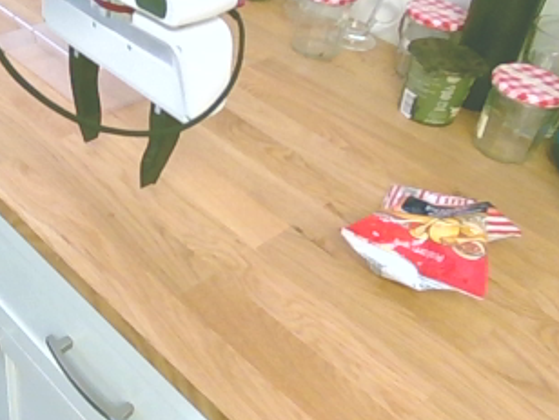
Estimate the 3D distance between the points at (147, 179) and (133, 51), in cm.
11.8
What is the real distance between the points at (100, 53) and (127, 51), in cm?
3.7
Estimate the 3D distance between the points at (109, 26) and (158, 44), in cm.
5.6
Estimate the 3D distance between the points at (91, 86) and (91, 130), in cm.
4.8
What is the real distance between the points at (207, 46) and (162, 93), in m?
0.059
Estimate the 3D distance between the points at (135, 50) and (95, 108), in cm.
11.9
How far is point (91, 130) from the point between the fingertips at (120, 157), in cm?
4.1
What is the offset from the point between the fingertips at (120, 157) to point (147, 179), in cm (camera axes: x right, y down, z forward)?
2.7, 2.0, -3.7
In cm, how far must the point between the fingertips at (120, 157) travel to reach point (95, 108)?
5.2
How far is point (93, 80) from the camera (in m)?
0.635
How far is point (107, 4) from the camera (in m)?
0.535
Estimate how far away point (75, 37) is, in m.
0.604
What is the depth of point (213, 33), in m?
0.509
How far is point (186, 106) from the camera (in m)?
0.527
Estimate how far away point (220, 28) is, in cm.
51.4
